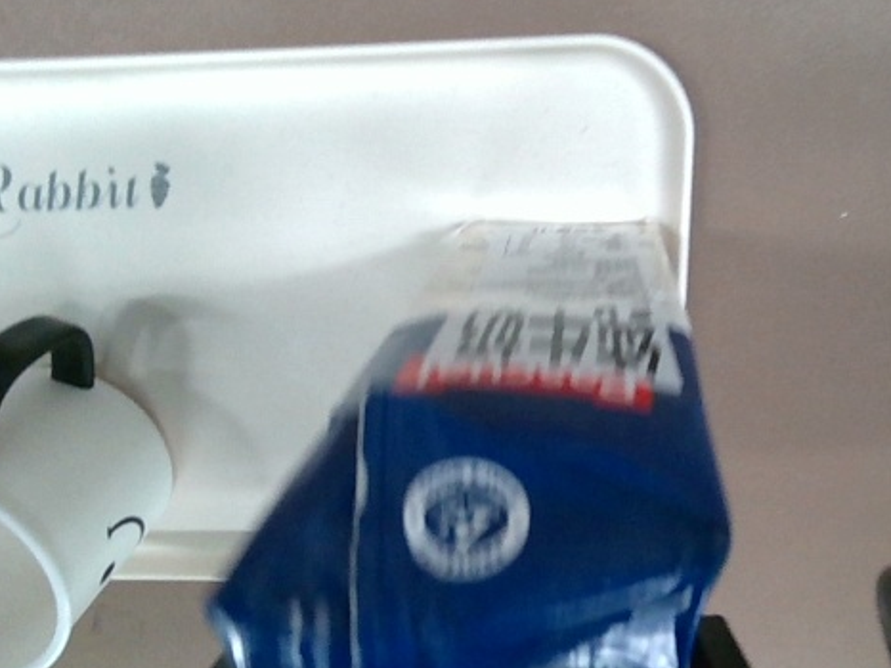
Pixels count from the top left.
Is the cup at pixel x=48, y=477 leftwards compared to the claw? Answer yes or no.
yes
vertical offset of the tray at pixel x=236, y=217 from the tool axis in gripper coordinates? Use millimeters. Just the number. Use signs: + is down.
-101
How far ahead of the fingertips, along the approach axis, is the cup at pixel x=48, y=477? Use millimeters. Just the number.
97
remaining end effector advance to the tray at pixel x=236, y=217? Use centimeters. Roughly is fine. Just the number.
13
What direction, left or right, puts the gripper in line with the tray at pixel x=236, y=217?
left
